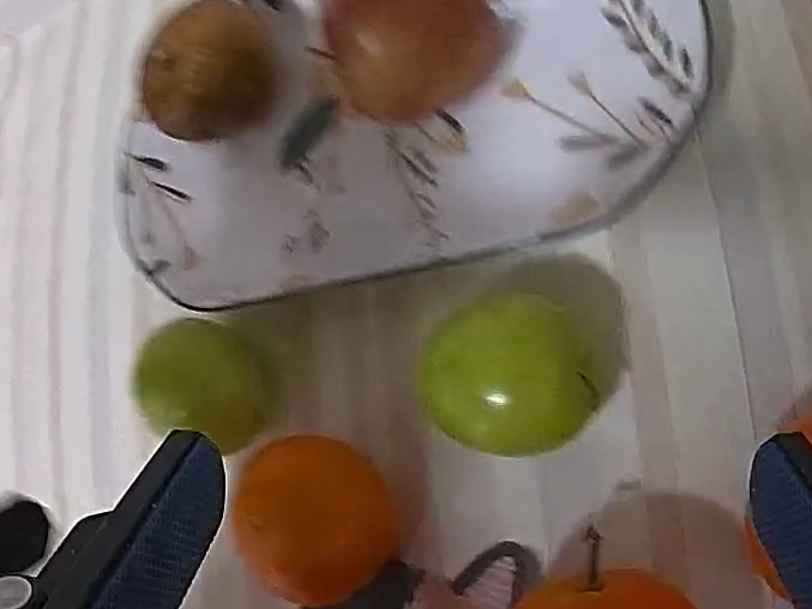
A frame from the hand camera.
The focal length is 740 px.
Q1. Turn the image a quarter turn counterclockwise. Which of the orange at (312, 514) or the green apple at (505, 379) would then be further right?
A1. The orange.

Q2. Would shifting the orange at (312, 514) to the right, in the camera's view, reduce its clearance from the green apple at (505, 379)?
A2. Yes.

Q3. Would choosing the orange at (312, 514) be an error if the request was for whichever of the orange at (312, 514) and the green apple at (505, 379) is further right in the image?
A3. Yes.

Q4. If the camera can't move and both are equally far away, which of the green apple at (505, 379) or the floral oval plate at (325, 196) would need a more wide-angle setting to fill the picture?
A4. The floral oval plate.

Q5. Suppose the green apple at (505, 379) and the floral oval plate at (325, 196) traded containers that were each made to measure. Which would end up with spare room, the floral oval plate at (325, 196) or the green apple at (505, 379)?
A5. The green apple.

